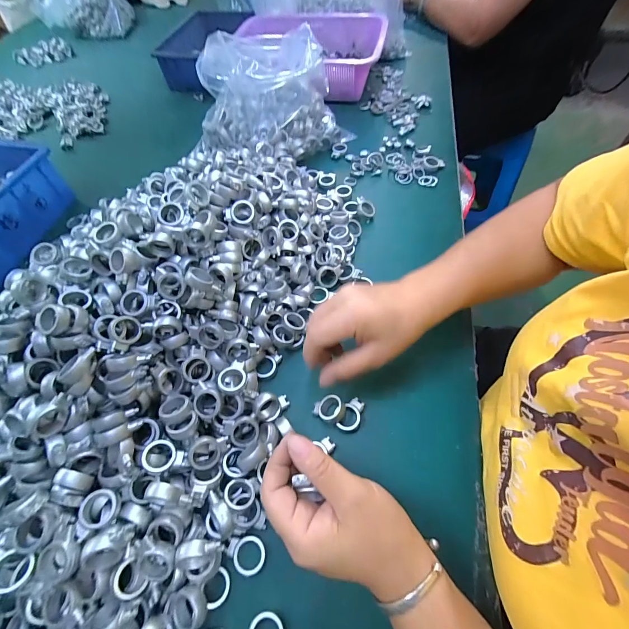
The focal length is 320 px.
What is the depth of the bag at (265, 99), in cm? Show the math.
Edges: (201, 136), (354, 136)
True size ≈ 24.0 cm
Size in the image = 354 - 201 = 153 px
Distance = focal length × true size / size in the image = 320 × 24.0 / 153 = 50.2 cm
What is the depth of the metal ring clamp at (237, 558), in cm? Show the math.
Edges: (247, 535), (247, 577)
True size ≈ 3.4 cm
Size in the image = 577 - 535 = 42 px
Distance = focal length × true size / size in the image = 320 × 3.4 / 42 = 25.9 cm
